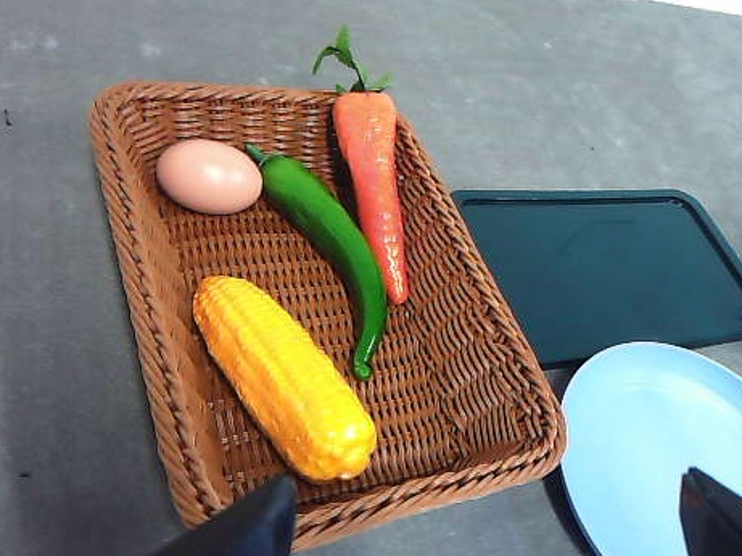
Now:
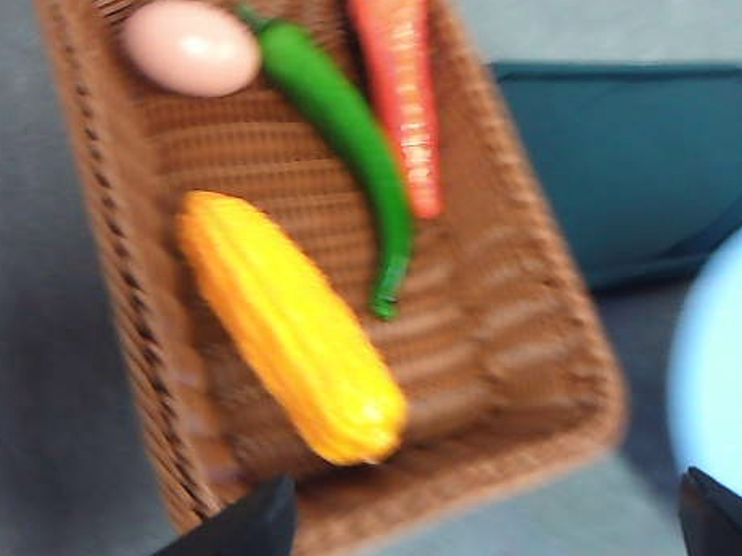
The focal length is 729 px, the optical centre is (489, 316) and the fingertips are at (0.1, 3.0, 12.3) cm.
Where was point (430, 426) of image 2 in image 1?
[403, 470]
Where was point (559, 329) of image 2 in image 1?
[509, 378]
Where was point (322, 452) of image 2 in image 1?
[307, 471]
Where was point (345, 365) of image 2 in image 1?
[329, 397]
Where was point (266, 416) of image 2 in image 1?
[258, 455]
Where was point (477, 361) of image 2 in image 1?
[442, 414]
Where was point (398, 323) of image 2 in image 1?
[375, 384]
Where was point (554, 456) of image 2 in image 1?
[507, 469]
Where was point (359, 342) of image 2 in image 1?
[341, 382]
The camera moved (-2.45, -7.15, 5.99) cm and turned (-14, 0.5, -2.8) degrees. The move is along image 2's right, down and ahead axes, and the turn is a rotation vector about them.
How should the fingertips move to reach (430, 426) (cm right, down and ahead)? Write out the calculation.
Same point in image 1: (403, 470)
Lens distortion: small
With the camera's turn undone = (403, 470) rotated by (14, -0.5, 2.8) degrees = (395, 285)
Parallax in y = 285 - 426 = -141 px
Pixels from centre = 285 - 316 = -31 px
Depth = (focal length × move down - pixels from centre × move ahead) / parallax = (729 × (-7.15) - (-31) × 5.99) / (-141) = (-5212.35 - (-185.69)) / (-141) = -5026.66 / (-141) = 35.7 cm
Right of the camera = (x - centre x) × depth / focal length = (430 - 489) × 35.7 / 729 = -2.9 cm
Down from the camera = (y - centre y) × depth / focal length = (426 - 316) × 35.7 / 729 = 5.4 cm
Offset = (right, down, depth) - fingertips = (-2.9, 5.4, 35.7) - (0.1, 3.0, 12.3) = (-3.0, 2.4, 23.4) cm
Is that point where the fingertips would close? no
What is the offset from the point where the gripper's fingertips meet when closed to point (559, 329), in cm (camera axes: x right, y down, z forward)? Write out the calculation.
Same point in image 1: (509, 378)
Lens distortion: small
With the camera's turn undone = (509, 378) rotated by (14, -0.5, 2.8) degrees = (504, 200)
Parallax in y = 200 - 329 = -129 px
Pixels from centre = 200 - 316 = -116 px
Depth = (focal length × move down - pixels from centre × move ahead) / parallax = (729 × (-7.15) - (-116) × 5.99) / (-129) = (-5212.35 - (-694.84)) / (-129) = -4517.51 / (-129) = 35.0 cm
Right of the camera = (x - centre x) × depth / focal length = (559 - 489) × 35.0 / 729 = 3.4 cm
Down from the camera = (y - centre y) × depth / focal length = (329 - 316) × 35.0 / 729 = 0.6 cm
Offset = (right, down, depth) - fingertips = (3.4, 0.6, 35.0) - (0.1, 3.0, 12.3) = (3.3, -2.4, 22.7) cm
Is that point where the fingertips would close? no
